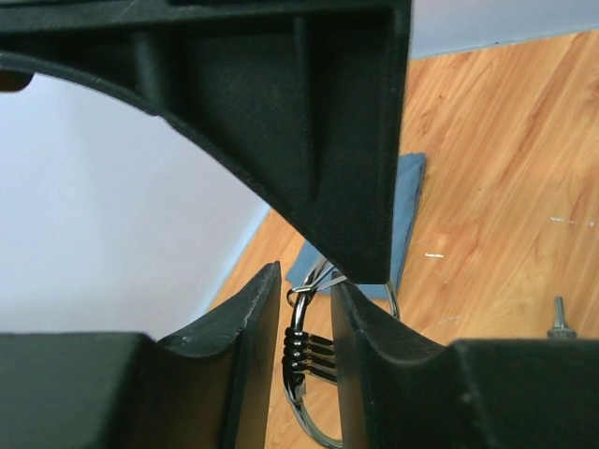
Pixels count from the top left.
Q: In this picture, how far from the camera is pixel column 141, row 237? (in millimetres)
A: Roughly 691 millimetres.
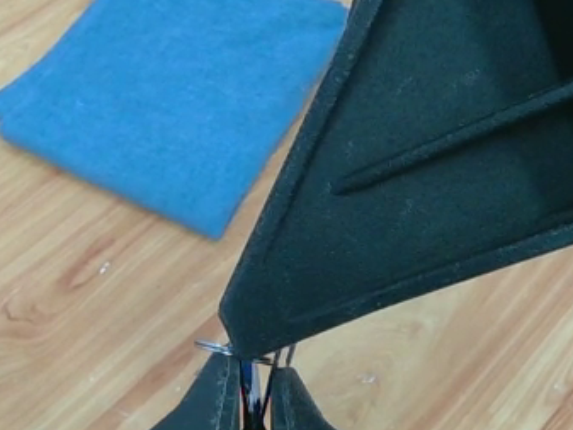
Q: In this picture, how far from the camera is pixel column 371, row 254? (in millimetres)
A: Roughly 125 millimetres.
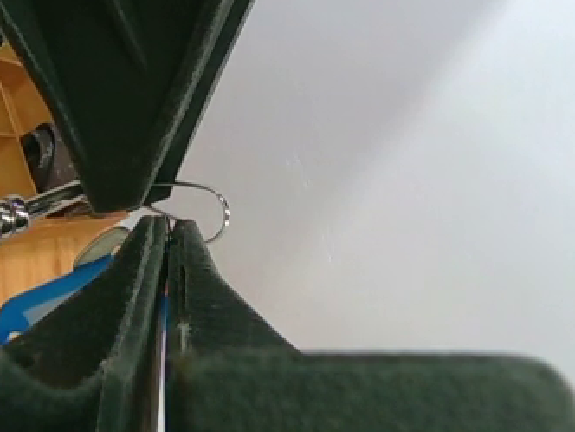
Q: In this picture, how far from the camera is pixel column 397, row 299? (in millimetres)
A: Roughly 731 millimetres.
